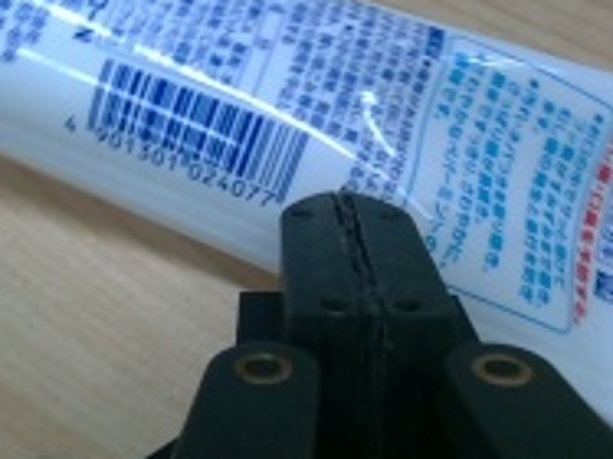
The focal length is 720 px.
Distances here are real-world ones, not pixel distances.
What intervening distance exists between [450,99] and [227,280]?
49 millimetres

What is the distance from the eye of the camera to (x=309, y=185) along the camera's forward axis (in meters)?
0.104

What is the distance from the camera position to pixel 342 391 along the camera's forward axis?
0.078 meters

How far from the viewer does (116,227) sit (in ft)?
0.424

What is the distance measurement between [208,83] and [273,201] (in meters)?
0.023

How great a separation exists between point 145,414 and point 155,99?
52 millimetres

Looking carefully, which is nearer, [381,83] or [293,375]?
[293,375]

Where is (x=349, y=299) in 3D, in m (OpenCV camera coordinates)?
(0.005, 0.008, 0.078)

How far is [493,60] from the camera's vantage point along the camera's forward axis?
11.9 cm

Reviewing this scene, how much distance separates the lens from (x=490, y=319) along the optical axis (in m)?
0.096

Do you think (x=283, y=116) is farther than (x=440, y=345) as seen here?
Yes

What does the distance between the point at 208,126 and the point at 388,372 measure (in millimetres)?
55

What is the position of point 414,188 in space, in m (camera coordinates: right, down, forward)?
(0.016, -0.006, 0.107)

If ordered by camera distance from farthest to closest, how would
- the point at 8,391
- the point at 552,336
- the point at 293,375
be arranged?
the point at 8,391
the point at 552,336
the point at 293,375

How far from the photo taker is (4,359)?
123 mm

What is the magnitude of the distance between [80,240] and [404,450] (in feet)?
0.247

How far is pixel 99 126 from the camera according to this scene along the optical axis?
4.52 inches

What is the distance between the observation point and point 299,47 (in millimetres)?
115

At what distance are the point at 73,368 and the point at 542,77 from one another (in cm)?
9.3

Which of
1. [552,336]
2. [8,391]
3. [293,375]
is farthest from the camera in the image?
[8,391]

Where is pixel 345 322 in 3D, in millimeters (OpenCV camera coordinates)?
(4, 10, 76)

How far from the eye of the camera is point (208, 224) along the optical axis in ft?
0.395

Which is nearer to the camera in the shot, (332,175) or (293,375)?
(293,375)
